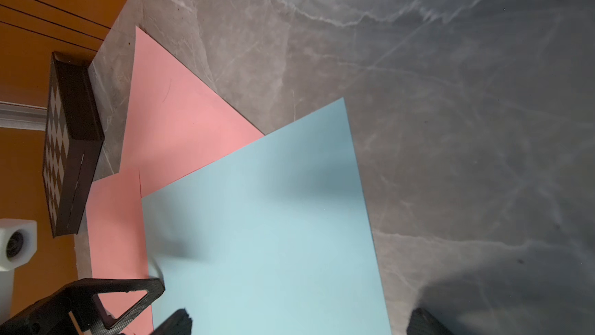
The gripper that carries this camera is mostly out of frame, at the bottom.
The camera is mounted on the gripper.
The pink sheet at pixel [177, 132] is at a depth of 215 mm.
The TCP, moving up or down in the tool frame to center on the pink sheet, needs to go 37 mm up.
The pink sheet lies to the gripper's left.
